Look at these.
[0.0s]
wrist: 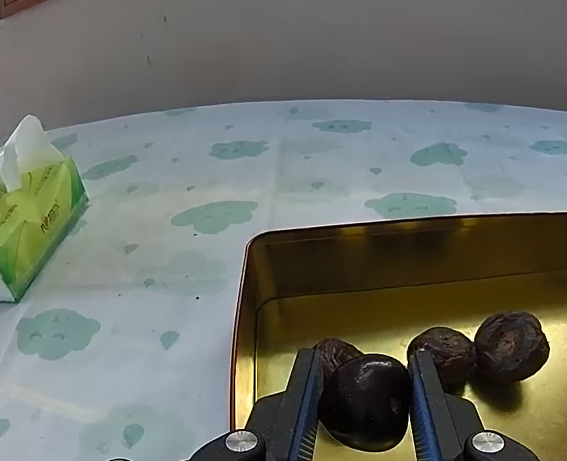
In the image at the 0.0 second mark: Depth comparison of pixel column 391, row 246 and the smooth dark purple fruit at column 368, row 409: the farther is pixel column 391, row 246.
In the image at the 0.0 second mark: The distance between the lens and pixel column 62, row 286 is 281 millimetres.
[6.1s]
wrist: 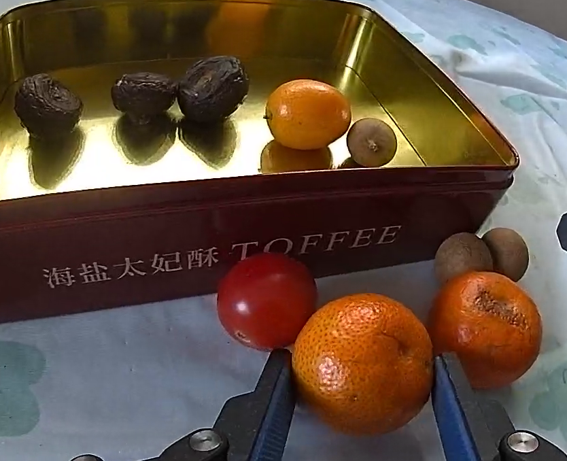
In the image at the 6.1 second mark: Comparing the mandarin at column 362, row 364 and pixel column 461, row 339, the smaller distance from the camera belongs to the mandarin at column 362, row 364.
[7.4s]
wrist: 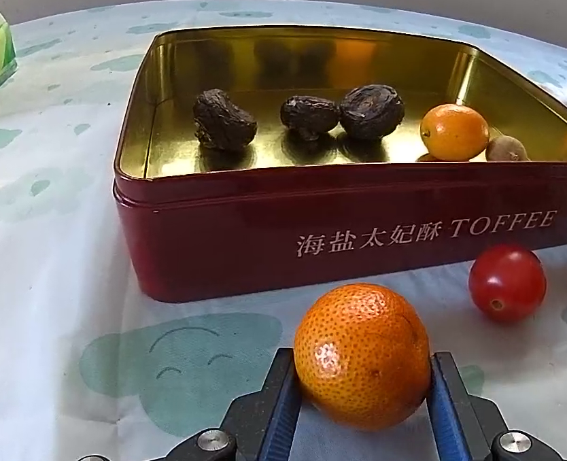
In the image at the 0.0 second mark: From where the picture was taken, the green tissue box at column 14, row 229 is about 268 millimetres away.
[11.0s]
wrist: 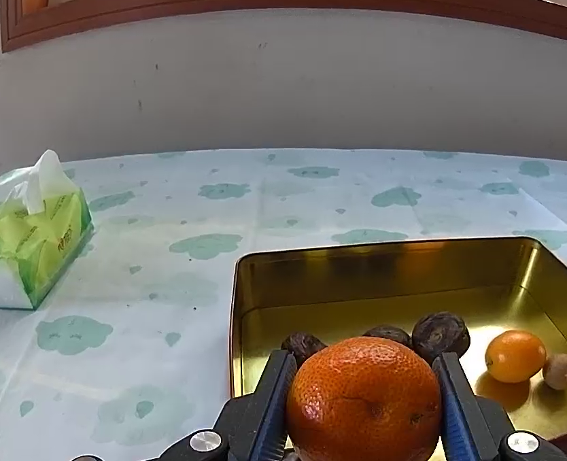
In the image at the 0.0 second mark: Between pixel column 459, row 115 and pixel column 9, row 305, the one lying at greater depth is pixel column 459, row 115.
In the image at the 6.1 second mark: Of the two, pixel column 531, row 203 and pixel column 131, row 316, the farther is pixel column 531, row 203.
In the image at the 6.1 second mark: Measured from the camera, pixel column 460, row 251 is 149 millimetres away.
